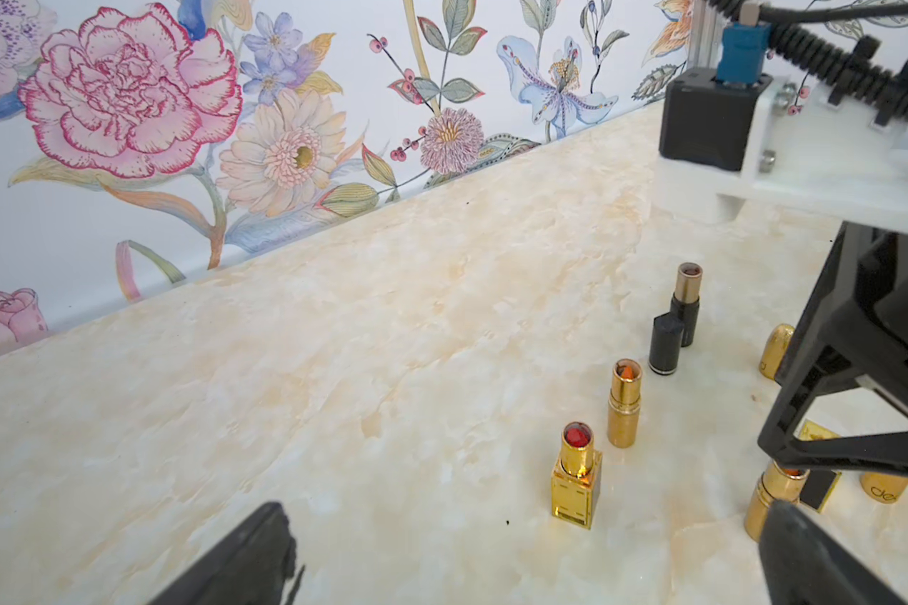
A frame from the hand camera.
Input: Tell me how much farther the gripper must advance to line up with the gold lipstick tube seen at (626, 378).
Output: 0.160 m
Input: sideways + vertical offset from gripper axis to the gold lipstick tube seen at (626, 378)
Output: 0.059 m right / 0.099 m down
